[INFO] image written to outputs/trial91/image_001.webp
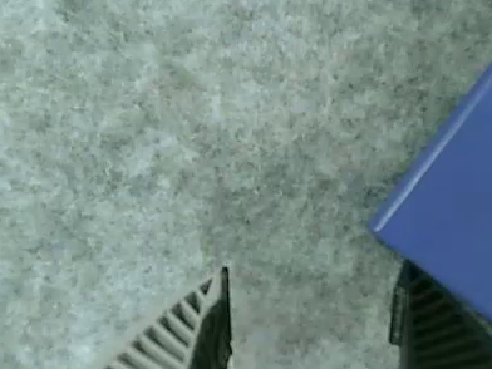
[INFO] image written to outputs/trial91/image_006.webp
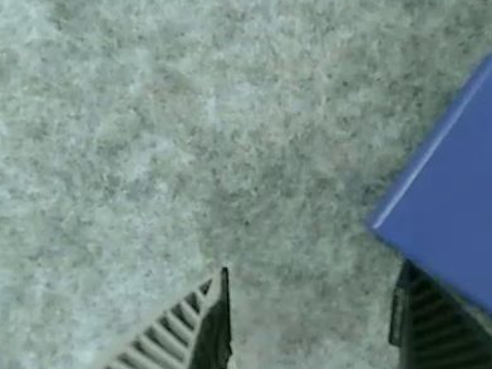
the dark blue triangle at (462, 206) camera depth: 12.7 cm.
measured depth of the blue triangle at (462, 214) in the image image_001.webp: 12.7 cm.
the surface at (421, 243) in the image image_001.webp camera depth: 12.8 cm.
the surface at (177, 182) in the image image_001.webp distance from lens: 13.4 cm.
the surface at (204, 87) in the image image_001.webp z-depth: 13.3 cm.
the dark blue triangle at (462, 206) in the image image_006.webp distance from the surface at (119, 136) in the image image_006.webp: 8.0 cm.
